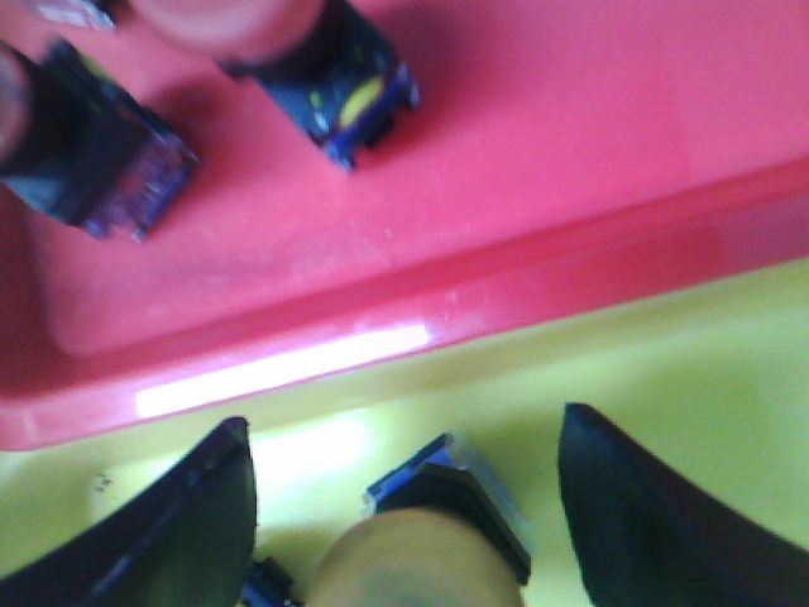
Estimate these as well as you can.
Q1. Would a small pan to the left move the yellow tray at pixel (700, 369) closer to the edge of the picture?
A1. yes

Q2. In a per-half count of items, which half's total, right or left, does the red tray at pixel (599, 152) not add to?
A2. left

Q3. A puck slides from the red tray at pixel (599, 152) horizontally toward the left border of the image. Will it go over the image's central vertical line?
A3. yes

